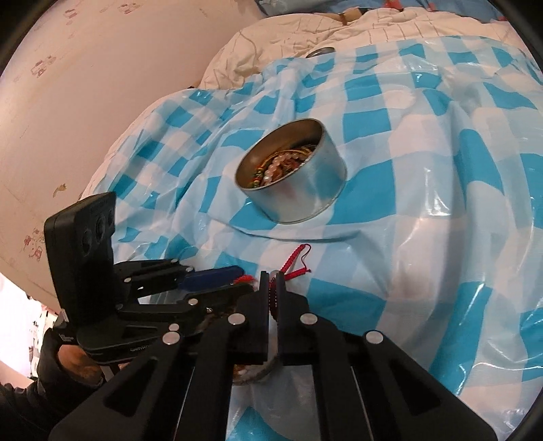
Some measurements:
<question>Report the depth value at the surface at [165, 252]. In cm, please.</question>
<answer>~25.9cm</answer>
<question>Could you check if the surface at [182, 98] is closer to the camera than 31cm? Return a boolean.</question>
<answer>False</answer>
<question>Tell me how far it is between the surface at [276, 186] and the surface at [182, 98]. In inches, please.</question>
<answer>~18.8in</answer>
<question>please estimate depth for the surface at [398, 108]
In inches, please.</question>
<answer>~7.3in</answer>
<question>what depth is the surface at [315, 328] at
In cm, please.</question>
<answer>~7.3cm</answer>
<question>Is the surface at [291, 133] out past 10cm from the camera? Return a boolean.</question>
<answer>True</answer>
